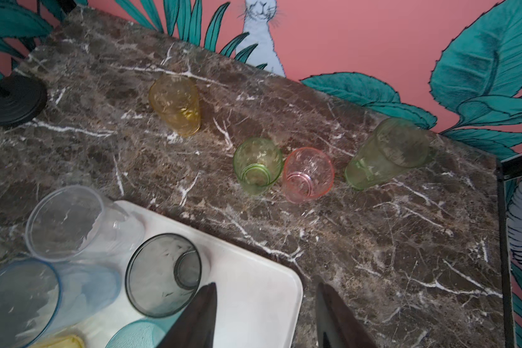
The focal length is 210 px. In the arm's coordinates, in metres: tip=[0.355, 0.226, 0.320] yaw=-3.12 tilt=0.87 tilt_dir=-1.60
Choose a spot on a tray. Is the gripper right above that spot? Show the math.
Tray: at (259, 288)
Spot straight below the gripper: (252, 278)
Error right in the image ≈ 0.013 m
Error up in the image ≈ -0.014 m
Image right, in the arm's axes = (cos(yaw), sin(yaw)) = (cos(-3.12), sin(-3.12)) = (-1.000, -0.022)
Image up, in the arm's axes = (-sin(yaw), cos(yaw)) = (0.022, -1.000)
Move = error right × image right + error up × image up = 0.013 × (-1.000, -0.022) + (-0.014) × (0.022, -1.000) = (-0.013, 0.014) m
Target = tip + move = (0.355, 0.226) + (-0.013, 0.014) = (0.342, 0.240) m
Length of the move = √((-0.013)² + 0.014²) = 0.019 m
Lined up (within 0.02 m)? 0.019 < 0.02, so yes
